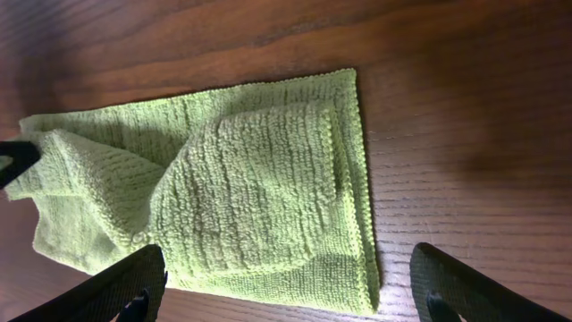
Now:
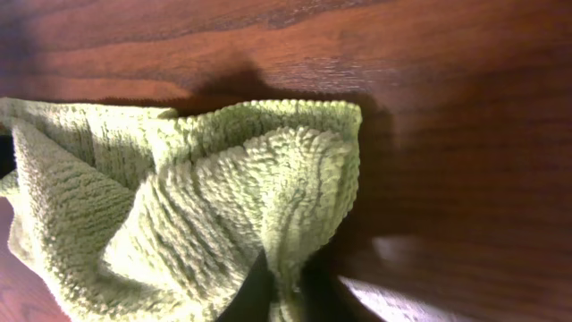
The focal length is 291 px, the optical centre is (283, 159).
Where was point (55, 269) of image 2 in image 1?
[108, 223]
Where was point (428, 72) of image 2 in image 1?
[342, 64]
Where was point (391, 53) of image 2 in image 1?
[322, 56]
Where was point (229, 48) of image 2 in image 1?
[229, 61]
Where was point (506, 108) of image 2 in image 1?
[380, 79]
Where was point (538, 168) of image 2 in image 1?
[399, 108]
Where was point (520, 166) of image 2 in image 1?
[391, 109]
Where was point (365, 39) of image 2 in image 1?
[309, 50]
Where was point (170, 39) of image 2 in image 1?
[187, 58]
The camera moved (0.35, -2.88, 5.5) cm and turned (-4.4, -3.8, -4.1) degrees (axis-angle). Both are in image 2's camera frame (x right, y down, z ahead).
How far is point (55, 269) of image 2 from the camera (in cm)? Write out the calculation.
Same point in image 1: (108, 223)
Lens distortion: small
With the camera's turn undone = (108, 223) rotated by (4.4, 3.8, 4.1) degrees = (132, 187)
Shift in y = 187 - 269 = -82 px
Pixels from centre = 187 - 159 = 28 px
Depth = (focal length * move down - pixels from centre * move ahead) / shift = (291 * (-2.88) - 28 * 5.5) / (-82) = (-838.08 - 154) / (-82) = -992.08 / (-82) = 12.1 cm
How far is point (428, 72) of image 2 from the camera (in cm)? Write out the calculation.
Same point in image 1: (342, 64)
Lens distortion: small
With the camera's turn undone = (342, 64) rotated by (4.4, 3.8, 4.1) degrees = (372, 42)
Shift in x = 372 - 428 = -56 px
Pixels from centre = 372 - 283 = 89 px
Depth = (focal length * move right - pixels from centre * move ahead) / shift = (291 * 0.35 - 89 * 5.5) / (-56) = (101.85 - 489.5) / (-56) = -387.65 / (-56) = 6.9 cm
